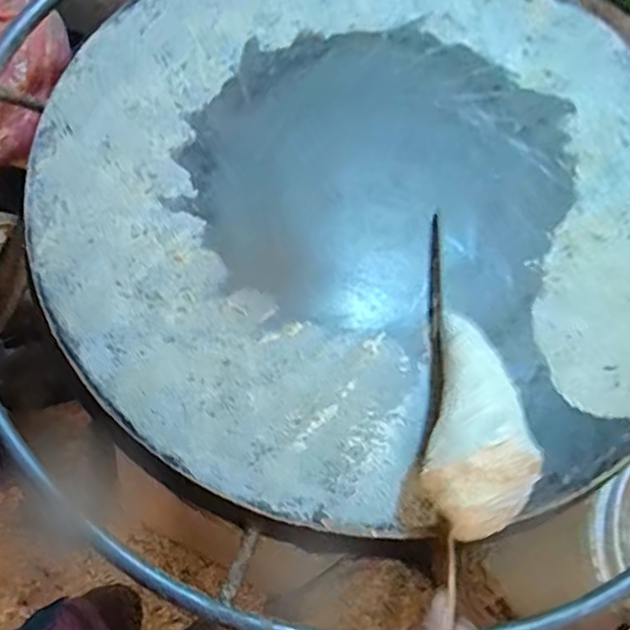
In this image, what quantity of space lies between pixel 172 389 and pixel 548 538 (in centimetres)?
71.6

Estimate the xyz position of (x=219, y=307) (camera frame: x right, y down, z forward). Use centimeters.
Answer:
(-8.7, -0.4, 54.1)

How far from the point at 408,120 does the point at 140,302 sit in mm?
317

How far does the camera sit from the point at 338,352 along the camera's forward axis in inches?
21.29

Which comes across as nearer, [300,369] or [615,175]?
[300,369]

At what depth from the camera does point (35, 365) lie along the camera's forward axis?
51.44 inches

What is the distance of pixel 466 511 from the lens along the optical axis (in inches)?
17.74

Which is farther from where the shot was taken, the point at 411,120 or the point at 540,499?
the point at 411,120

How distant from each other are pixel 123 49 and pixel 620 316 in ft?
1.760

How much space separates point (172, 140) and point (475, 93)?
303 millimetres

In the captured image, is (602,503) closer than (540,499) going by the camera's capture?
No

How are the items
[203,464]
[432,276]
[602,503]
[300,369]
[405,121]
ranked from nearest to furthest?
[203,464] → [300,369] → [432,276] → [405,121] → [602,503]

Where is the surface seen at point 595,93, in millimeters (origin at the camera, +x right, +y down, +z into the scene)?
(266, -204, 720)

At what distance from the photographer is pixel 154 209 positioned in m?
0.577

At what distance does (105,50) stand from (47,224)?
0.675 ft

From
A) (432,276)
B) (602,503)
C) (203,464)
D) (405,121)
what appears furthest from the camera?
(602,503)

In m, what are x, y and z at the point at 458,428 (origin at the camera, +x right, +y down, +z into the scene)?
(0.103, 0.088, 0.466)

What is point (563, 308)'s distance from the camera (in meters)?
0.598

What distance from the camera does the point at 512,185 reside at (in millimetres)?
653

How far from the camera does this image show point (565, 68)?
28.68 inches

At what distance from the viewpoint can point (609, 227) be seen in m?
0.646

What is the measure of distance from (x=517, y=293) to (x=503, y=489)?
20.5cm

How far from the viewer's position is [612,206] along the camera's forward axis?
25.95 inches
